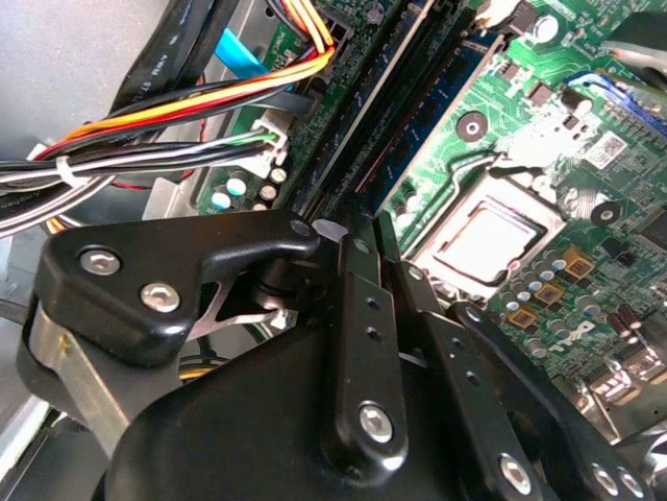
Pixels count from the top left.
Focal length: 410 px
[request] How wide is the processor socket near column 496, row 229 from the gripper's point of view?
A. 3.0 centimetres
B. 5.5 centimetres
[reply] B.
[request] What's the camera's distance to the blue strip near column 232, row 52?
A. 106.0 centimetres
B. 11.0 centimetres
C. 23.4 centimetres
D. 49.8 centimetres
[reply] B.
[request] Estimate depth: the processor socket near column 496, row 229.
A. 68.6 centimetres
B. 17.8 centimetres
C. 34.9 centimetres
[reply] B.
